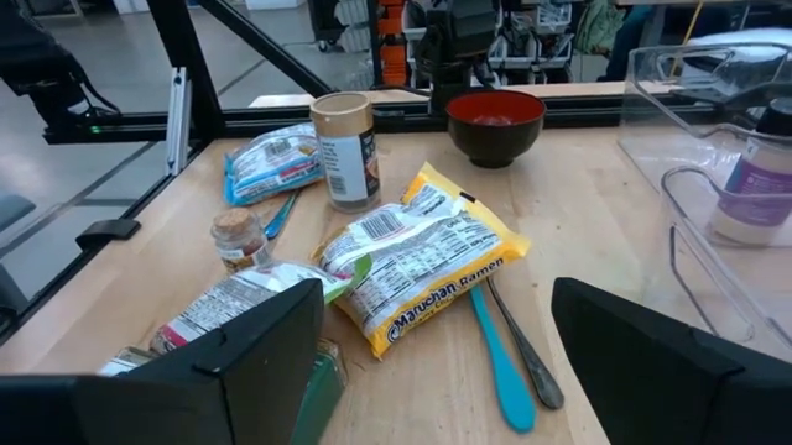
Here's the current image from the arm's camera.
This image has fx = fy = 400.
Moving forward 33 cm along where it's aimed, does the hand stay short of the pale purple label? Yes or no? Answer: no
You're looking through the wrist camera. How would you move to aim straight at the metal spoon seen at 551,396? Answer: right: 8.3 cm, down: 12.9 cm
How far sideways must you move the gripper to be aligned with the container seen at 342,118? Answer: left: 6.2 cm
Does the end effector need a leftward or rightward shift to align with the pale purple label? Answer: right
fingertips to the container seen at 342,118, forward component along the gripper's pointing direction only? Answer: 27.6 cm
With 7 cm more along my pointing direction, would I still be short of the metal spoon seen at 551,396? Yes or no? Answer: yes
